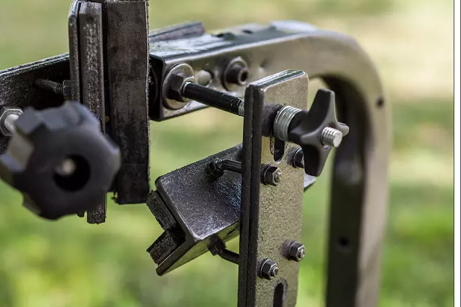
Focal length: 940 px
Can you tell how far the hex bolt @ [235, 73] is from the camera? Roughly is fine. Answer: 514 millimetres
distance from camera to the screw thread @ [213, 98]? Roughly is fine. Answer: 459 millimetres
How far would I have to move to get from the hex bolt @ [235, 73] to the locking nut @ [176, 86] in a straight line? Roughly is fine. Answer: 45 millimetres
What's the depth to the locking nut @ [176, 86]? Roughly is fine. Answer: 483 millimetres
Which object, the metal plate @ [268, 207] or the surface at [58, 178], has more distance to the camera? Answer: The metal plate @ [268, 207]
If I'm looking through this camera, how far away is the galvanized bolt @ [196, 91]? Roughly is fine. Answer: 472 millimetres
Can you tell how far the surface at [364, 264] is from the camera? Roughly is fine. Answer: 666 millimetres
